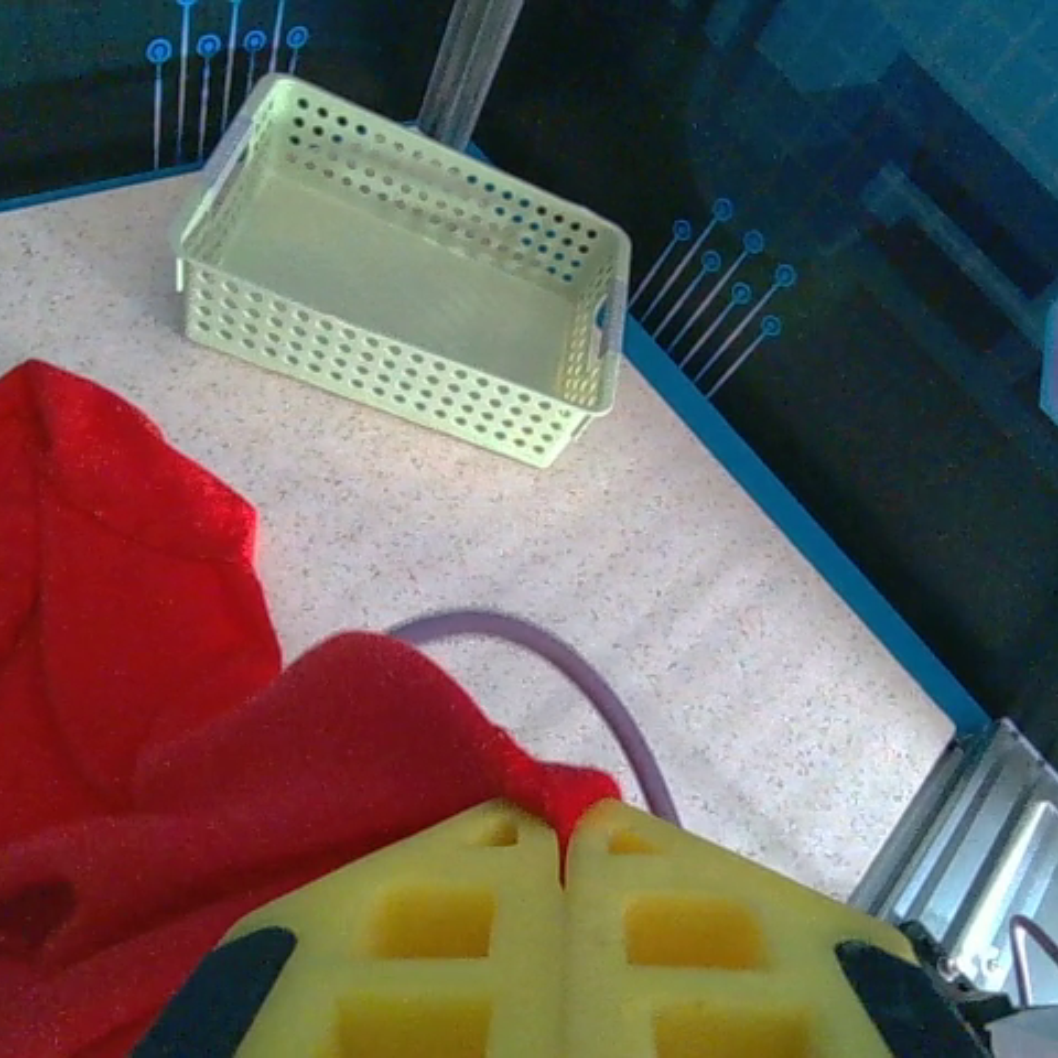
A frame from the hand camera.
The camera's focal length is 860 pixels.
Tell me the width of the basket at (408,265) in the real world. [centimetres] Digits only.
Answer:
29.2
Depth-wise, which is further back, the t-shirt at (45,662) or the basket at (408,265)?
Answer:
basket
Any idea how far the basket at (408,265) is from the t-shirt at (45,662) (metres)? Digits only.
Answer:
0.409
